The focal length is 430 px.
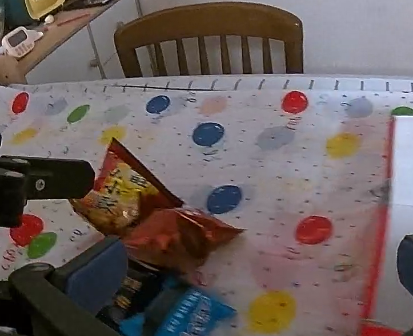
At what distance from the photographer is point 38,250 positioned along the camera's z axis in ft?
1.449

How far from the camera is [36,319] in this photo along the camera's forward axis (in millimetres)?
76

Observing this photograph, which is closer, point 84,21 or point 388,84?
point 388,84

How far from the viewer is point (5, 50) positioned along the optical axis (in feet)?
2.863

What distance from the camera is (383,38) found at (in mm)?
1167

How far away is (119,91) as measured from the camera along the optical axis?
2.306ft

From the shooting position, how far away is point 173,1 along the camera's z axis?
1285mm

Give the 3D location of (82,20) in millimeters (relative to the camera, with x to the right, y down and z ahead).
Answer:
(-338, -382, 1058)

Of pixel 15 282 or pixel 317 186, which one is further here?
pixel 317 186

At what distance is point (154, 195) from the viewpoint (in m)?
0.428

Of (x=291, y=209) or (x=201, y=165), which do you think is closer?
(x=291, y=209)

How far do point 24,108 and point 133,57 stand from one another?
1.134ft

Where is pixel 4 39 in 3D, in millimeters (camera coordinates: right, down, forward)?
(-467, -278, 861)

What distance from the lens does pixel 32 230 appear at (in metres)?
0.465

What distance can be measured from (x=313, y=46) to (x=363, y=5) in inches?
8.11

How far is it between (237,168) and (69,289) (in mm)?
412

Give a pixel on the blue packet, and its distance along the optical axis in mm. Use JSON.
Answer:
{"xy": [187, 322], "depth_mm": 315}

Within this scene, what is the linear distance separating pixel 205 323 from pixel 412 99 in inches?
16.43
